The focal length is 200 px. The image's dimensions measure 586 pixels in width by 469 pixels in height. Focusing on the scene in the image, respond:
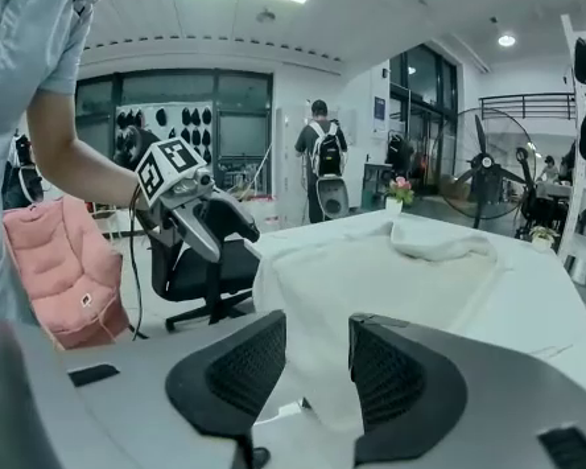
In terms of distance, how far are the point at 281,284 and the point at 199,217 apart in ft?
0.549

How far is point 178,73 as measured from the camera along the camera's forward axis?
2447 mm

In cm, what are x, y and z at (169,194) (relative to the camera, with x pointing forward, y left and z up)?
(26.2, 17.7, 5.3)

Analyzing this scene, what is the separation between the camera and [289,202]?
2.947 meters

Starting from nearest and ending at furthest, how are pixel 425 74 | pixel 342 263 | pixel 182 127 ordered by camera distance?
1. pixel 342 263
2. pixel 182 127
3. pixel 425 74

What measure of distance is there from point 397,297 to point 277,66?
3.602 metres

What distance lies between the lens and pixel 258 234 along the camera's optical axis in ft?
1.082

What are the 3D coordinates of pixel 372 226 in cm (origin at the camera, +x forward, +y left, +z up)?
(61.9, -26.1, 2.3)

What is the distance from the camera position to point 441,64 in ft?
11.971

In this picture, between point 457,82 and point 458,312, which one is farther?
point 457,82

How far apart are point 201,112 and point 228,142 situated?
2.175ft

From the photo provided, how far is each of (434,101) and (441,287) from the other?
6.393m

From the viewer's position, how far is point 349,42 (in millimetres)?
2103

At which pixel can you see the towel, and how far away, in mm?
[423, 270], 341 mm

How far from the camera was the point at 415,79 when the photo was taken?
11.849 ft

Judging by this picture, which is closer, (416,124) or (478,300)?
(478,300)

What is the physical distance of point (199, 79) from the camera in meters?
2.589

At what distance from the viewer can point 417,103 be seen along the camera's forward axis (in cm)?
382.9
